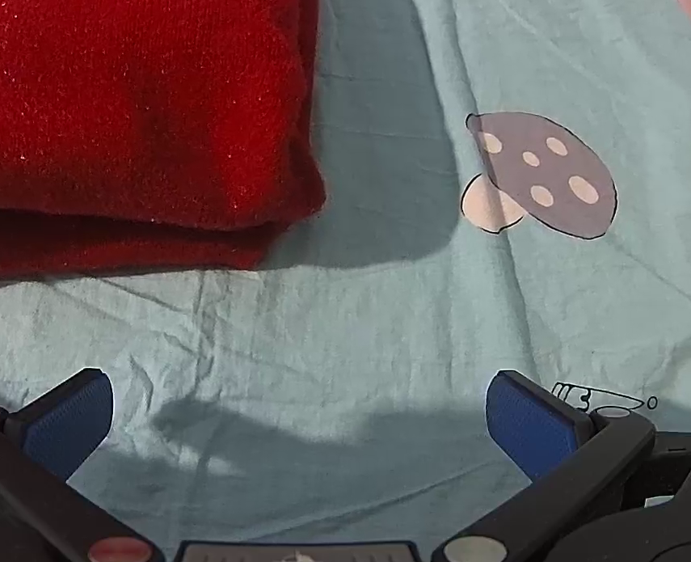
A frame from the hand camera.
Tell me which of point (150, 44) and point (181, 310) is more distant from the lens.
point (181, 310)

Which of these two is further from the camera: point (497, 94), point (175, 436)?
point (497, 94)

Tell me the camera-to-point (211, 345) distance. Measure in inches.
10.1 in

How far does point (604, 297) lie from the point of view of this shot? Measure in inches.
11.4 in

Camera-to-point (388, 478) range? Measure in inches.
9.6 in

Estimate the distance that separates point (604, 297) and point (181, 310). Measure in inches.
8.2 in

